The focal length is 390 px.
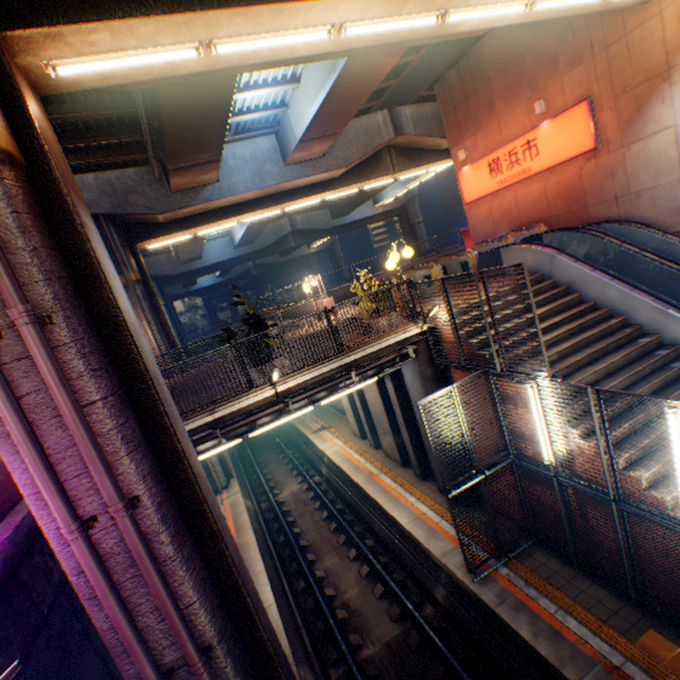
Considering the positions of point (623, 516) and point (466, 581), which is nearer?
point (623, 516)

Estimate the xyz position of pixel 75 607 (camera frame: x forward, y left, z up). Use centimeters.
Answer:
(637, 455, -462)

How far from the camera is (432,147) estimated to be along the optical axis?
2321 cm

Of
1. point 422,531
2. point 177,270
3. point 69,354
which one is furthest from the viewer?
point 177,270

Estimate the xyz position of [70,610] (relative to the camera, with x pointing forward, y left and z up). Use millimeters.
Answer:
(6236, 4536, -4564)

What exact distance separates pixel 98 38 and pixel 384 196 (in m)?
39.1

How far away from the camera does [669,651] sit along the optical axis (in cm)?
683

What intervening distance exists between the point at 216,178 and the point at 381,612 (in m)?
17.9

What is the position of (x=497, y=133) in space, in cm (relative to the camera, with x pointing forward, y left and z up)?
(1708, -669, 871)

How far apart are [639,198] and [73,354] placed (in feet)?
53.5

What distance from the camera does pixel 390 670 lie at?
30.1 ft

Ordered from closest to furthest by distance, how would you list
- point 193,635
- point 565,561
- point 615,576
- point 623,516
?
point 193,635 → point 623,516 → point 615,576 → point 565,561

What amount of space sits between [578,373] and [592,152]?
943 cm

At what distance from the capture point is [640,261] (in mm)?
11429

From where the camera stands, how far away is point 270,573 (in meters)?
13.0

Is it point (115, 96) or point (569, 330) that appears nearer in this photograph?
point (569, 330)

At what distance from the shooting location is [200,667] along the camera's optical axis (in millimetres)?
5052

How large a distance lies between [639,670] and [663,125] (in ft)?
45.8

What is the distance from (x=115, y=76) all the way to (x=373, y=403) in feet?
42.2

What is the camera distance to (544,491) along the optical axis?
29.5 feet

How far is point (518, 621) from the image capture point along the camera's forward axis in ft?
26.9

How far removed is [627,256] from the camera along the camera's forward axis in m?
11.7
